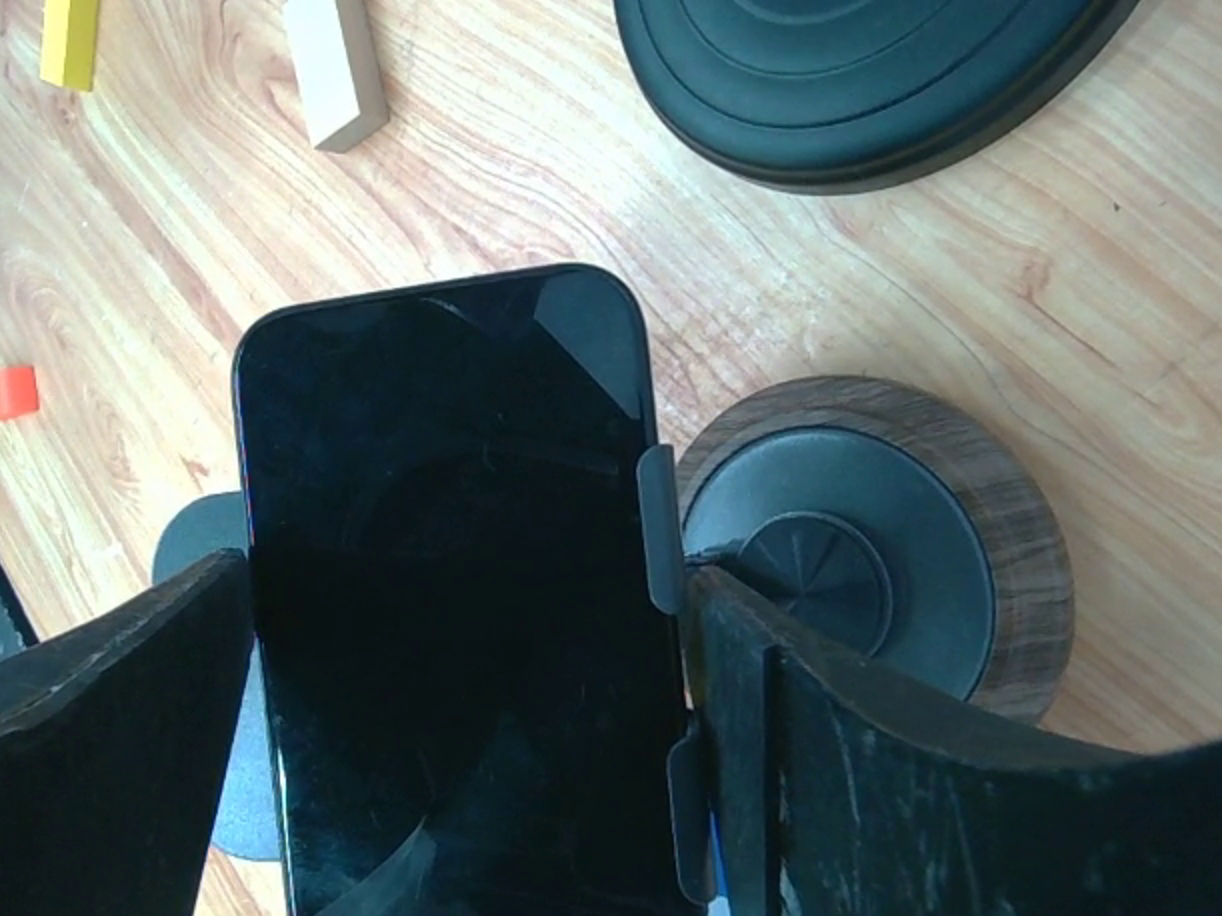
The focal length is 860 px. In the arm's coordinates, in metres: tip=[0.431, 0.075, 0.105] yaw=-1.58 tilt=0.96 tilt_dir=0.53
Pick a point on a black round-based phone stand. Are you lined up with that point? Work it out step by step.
Black round-based phone stand: pixel (833, 95)
Going straight down, the gripper lands at: (469, 579)
Error right in the picture ≈ 0.039 m
Error up in the picture ≈ 0.092 m
Picture right, in the arm's axes = (cos(yaw), sin(yaw)) = (cos(-1.58), sin(-1.58)) = (-0.009, -1.000)
Picture up, in the arm's axes = (-sin(yaw), cos(yaw)) = (1.000, -0.009)
Move = error right · picture right + error up · picture up = 0.039 · (-0.009, -1.000) + 0.092 · (1.000, -0.009) = (0.092, -0.040) m
Goal = tip + move = (0.431, 0.075) + (0.092, -0.040) = (0.523, 0.035) m
Length of the move = √(0.092² + (-0.040)²) = 0.100 m
Lined up (within 0.02 m)? 0.100 ≥ 0.02, so no
